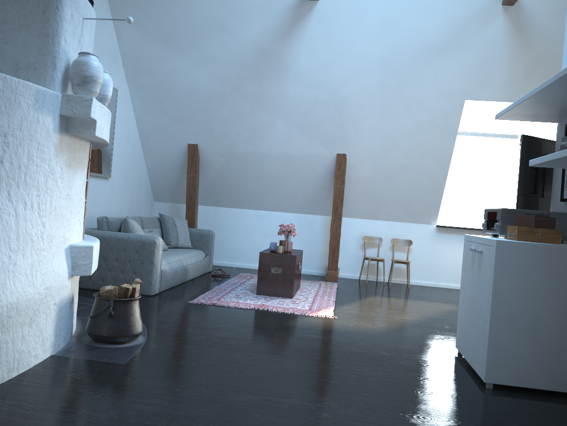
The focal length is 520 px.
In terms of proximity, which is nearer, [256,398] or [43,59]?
[256,398]

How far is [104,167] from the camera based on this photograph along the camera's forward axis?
669 centimetres

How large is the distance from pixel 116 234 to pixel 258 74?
2.89m

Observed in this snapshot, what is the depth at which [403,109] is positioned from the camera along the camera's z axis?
6866mm

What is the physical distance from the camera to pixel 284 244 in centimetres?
624

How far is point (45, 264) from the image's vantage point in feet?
9.95

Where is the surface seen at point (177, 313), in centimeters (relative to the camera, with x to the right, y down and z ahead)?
(-94, 89, 461)

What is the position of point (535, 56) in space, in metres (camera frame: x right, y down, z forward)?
(2.99, -1.86, 6.18)

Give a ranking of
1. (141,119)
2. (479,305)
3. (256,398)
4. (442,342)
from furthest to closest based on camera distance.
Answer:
(141,119) > (442,342) > (479,305) > (256,398)

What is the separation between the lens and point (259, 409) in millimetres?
2582

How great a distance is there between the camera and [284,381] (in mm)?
3025

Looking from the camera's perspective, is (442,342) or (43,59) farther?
(442,342)

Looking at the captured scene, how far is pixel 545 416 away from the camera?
112 inches

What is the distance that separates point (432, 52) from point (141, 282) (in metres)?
4.58

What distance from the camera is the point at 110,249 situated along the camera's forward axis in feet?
17.5

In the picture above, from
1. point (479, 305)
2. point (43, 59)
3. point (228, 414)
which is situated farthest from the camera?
point (479, 305)

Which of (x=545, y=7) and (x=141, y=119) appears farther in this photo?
(x=141, y=119)

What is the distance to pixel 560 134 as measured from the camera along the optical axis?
3.92 m

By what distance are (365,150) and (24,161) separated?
5.22m

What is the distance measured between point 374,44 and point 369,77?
1.43 feet

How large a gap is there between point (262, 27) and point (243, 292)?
10.7ft

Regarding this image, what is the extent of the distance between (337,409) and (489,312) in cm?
121

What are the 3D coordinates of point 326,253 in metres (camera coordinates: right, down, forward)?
(0.68, 0.65, 8.27)
